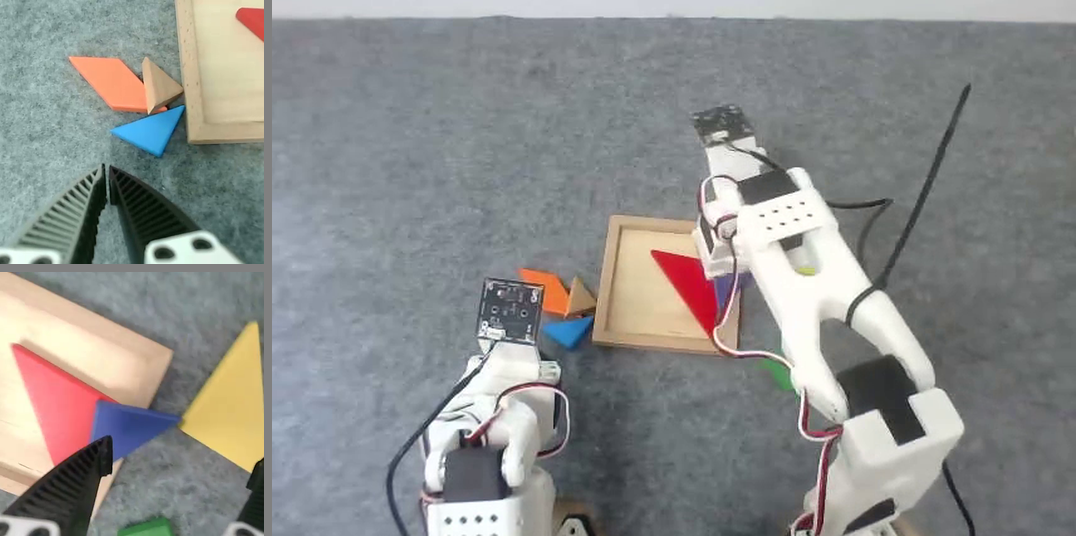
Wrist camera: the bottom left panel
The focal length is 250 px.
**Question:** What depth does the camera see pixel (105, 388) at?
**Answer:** 15.0 centimeters

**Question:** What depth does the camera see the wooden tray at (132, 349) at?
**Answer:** 13.9 centimeters

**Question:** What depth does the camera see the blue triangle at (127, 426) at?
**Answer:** 14.3 centimeters

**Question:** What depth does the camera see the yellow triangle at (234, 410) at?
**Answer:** 14.9 centimeters

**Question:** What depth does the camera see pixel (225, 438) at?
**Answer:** 15.4 centimeters

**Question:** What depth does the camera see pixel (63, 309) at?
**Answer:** 13.3 centimeters

